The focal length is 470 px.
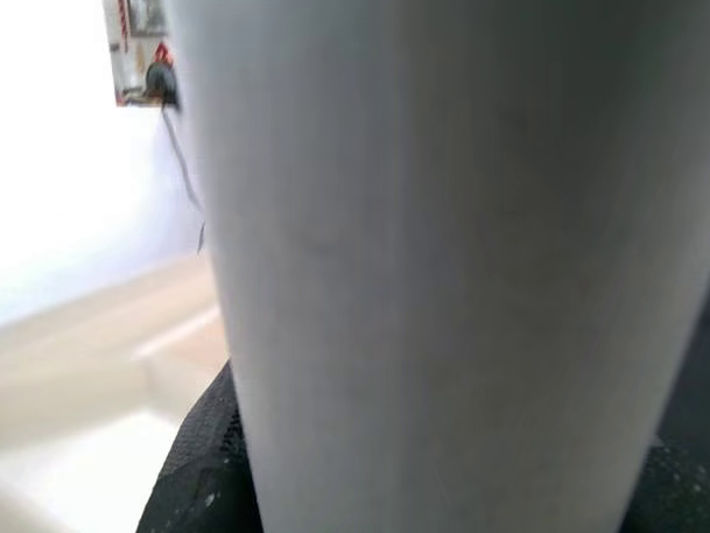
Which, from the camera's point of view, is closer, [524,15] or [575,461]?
[524,15]

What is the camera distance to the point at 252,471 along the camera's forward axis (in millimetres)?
64

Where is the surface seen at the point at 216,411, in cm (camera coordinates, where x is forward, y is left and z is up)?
(6.8, 2.0, -2.1)

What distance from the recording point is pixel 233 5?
42 millimetres

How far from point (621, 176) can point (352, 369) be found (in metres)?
0.032

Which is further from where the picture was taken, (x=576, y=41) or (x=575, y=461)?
(x=575, y=461)

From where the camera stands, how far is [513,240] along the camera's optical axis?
0.043 meters

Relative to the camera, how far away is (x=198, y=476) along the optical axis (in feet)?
0.201

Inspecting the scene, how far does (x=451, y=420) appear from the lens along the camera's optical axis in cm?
5.1

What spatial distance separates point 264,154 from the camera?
0.150ft

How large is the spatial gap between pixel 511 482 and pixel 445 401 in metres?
0.015

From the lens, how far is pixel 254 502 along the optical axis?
0.064 meters

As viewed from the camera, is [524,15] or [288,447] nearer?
[524,15]

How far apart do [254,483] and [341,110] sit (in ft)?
0.167

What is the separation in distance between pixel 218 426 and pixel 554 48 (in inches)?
2.38

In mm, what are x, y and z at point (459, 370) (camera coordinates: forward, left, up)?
(48, -11, -11)

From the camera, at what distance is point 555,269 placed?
0.044m

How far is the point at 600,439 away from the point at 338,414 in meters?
0.032

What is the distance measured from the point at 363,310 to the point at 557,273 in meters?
0.019

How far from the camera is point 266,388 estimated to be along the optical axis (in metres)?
0.059

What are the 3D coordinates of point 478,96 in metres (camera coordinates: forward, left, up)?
(0.038, -0.010, 0.014)
